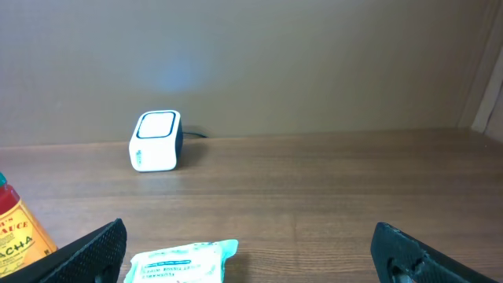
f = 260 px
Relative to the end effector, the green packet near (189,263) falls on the left.
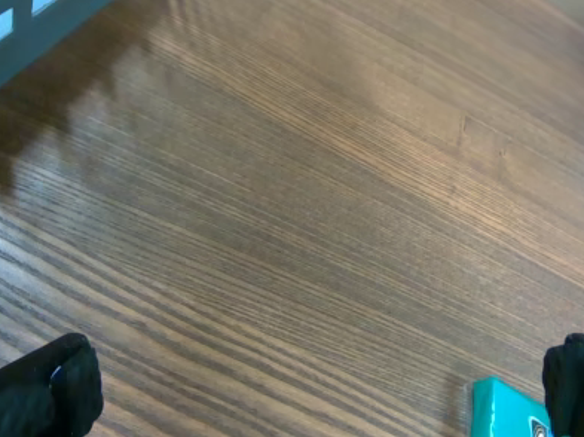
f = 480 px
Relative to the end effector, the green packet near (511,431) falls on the right.
